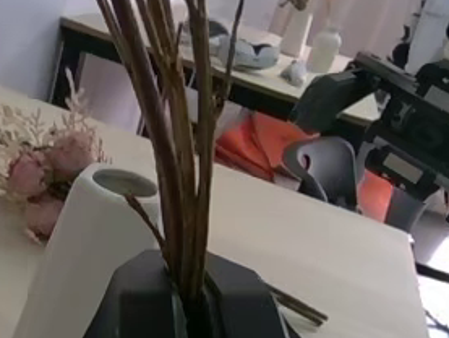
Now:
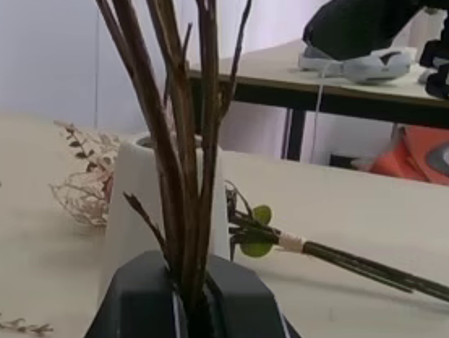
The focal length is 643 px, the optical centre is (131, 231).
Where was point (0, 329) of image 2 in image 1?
out of view
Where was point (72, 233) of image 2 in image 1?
out of view
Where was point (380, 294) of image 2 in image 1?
hidden
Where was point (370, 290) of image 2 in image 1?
hidden
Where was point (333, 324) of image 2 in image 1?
hidden
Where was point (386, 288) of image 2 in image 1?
hidden
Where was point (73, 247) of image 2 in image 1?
out of view
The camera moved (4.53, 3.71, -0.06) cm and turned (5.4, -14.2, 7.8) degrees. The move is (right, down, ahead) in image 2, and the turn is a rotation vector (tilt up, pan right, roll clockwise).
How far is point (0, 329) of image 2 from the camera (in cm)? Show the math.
Same point in image 1: out of view, so can't triangulate
Depth by eye ≈ 37.7 cm
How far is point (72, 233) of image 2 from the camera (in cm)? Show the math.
Same point in image 1: out of view, so can't triangulate
Depth by eye ≈ 52.7 cm
